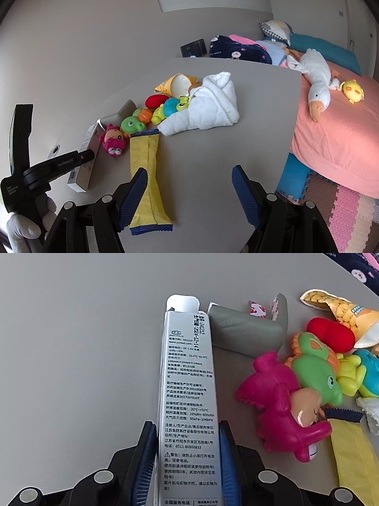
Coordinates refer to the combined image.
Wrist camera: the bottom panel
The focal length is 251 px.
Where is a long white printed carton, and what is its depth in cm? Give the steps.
Position in the image: (189, 439)
Opposite edges: (159, 435), (218, 435)
Span in the image = 218 - 159 = 59 px
True span ≈ 2.6 cm
Distance = focal length × true span / span in the image = 251 × 2.6 / 59 = 11.1 cm
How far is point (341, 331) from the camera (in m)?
0.188
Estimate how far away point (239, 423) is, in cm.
15.1
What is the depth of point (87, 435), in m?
0.129
